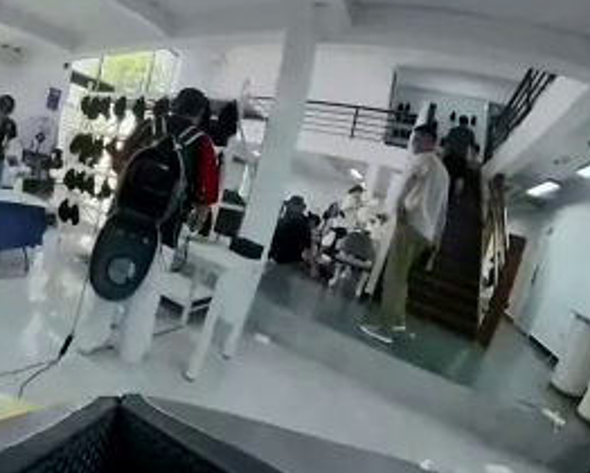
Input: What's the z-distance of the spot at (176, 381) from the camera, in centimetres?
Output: 185.3
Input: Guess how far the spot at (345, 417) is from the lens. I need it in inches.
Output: 86.3
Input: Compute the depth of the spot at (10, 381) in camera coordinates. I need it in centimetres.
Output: 115.1
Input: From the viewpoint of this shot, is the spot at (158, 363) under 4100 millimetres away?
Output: yes
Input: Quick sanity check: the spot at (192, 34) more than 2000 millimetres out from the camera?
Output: yes
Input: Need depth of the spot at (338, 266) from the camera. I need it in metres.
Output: 4.798
